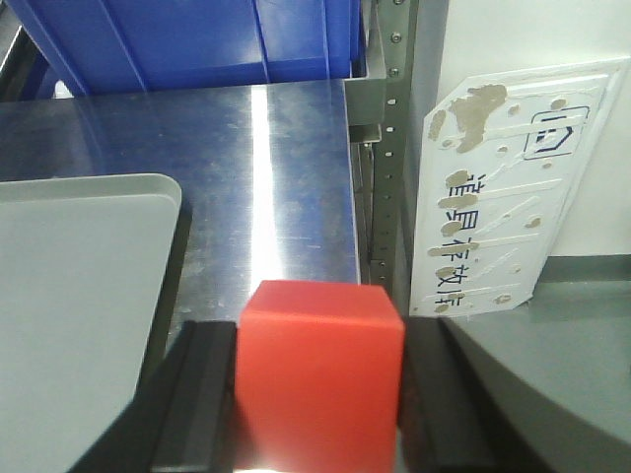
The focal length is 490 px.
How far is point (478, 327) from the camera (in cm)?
118.6
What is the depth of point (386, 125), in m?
0.72
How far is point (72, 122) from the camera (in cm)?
49.2
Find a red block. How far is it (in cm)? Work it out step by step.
Location: (320, 344)
Edge pixels: (235, 374), (398, 382)
Size in pixels = √((398 - 235)² + (382 - 374)²) = 163 px
True size ≈ 3.1 cm
Distance = focal length · true size / size in pixels = 490 · 3.1 / 163 = 9.3 cm
